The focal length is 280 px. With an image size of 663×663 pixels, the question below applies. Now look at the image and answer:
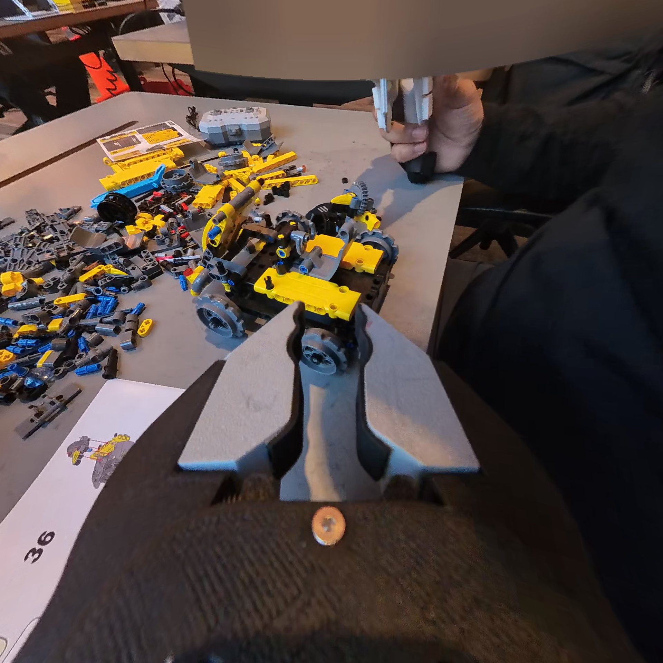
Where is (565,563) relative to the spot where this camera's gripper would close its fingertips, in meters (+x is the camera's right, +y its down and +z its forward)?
(0.041, 0.056, -0.104)

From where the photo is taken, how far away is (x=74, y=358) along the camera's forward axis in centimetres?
20.5

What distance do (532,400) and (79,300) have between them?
35.6 cm

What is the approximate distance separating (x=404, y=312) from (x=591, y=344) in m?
0.114

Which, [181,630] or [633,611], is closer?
[181,630]

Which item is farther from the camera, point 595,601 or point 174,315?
point 174,315

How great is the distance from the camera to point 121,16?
148.8cm

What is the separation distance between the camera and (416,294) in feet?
0.782

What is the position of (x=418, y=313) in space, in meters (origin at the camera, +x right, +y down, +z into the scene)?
(0.071, -0.015, 0.226)

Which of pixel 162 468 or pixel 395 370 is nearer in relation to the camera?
pixel 162 468

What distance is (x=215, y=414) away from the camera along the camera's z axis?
7.5 centimetres

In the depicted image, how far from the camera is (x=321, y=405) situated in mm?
182

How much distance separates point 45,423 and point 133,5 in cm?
243.8

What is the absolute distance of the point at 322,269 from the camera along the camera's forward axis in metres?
0.198

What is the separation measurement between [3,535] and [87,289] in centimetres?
17.5

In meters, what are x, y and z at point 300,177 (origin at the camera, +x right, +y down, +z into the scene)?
(-0.039, -0.195, 0.352)

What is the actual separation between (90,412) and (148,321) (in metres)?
0.076

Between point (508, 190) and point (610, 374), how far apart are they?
1.008 feet

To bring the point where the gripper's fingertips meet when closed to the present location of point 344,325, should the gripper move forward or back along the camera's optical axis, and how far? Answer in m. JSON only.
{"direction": "forward", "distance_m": 0.033}

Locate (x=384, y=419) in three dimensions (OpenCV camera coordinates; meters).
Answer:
(0.014, 0.023, 0.074)

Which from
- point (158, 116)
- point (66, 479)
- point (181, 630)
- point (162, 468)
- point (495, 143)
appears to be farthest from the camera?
point (158, 116)

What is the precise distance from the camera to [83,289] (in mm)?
244

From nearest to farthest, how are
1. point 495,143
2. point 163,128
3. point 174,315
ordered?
point 174,315
point 495,143
point 163,128

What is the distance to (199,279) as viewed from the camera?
0.696 ft

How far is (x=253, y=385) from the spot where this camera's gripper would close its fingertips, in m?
0.078

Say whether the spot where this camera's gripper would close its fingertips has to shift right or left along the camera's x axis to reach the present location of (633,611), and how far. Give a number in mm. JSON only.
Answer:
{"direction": "right", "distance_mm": 165}

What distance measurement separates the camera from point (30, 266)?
265 mm
